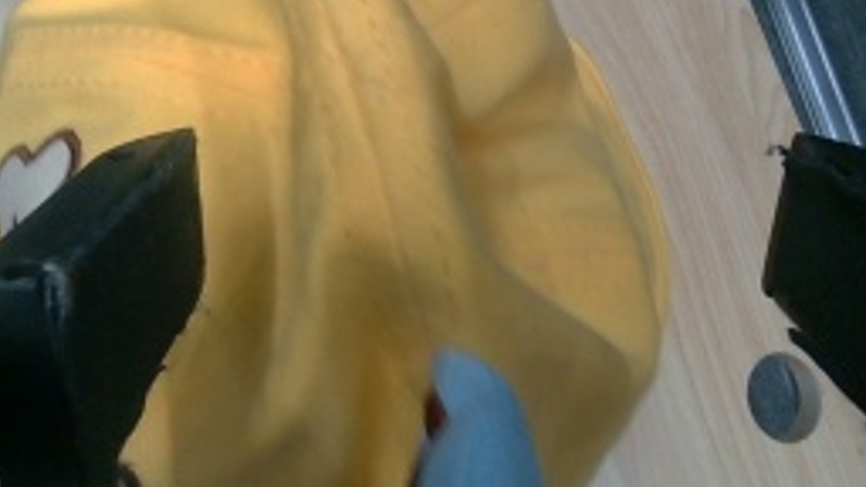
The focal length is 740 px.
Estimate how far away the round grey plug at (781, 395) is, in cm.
42.9
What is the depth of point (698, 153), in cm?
45.6
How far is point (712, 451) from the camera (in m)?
0.408
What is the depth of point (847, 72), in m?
1.272
